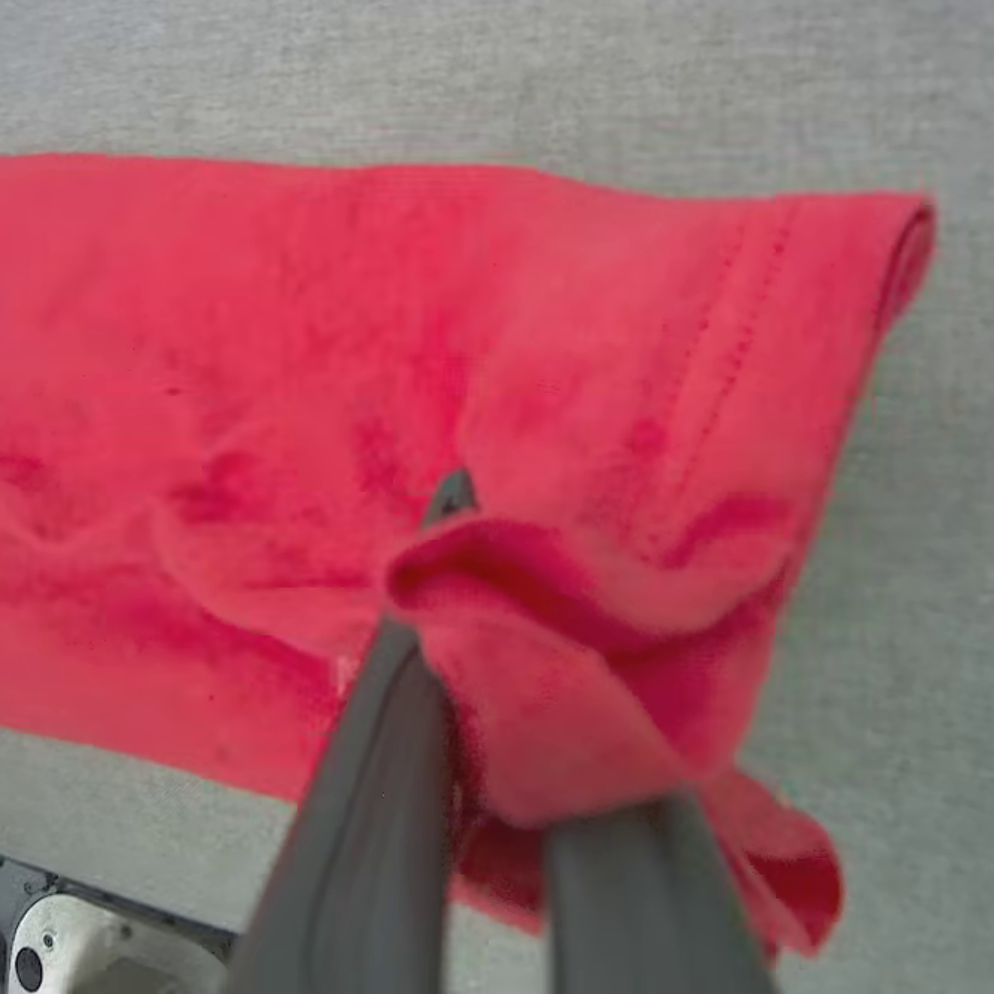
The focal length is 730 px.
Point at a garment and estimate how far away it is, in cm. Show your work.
Location: (87, 401)
Edges: (191, 769), (232, 163)
Apparent size = sqrt((232 - 191)**2 + (769 - 163)**2) = 607 px
Actual size ~ 14.5 cm
Distance from the camera = focal length * actual size / apparent size = 730 * 14.5 / 607 = 17.4 cm
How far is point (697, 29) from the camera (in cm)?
14.6
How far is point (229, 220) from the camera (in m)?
0.166
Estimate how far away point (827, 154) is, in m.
0.138
